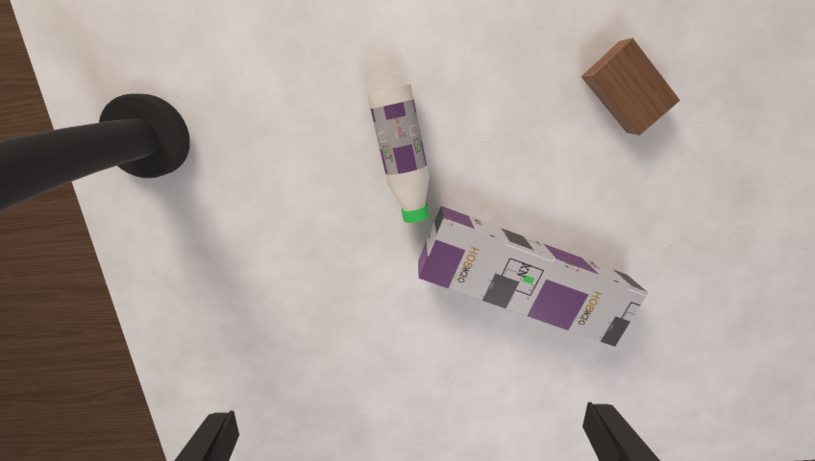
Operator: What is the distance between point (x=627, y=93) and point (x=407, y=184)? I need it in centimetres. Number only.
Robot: 24
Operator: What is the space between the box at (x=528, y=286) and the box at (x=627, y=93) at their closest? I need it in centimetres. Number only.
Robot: 15
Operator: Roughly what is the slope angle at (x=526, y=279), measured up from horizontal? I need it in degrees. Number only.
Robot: 0
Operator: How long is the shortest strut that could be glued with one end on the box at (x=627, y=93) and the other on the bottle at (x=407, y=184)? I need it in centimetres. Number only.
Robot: 18
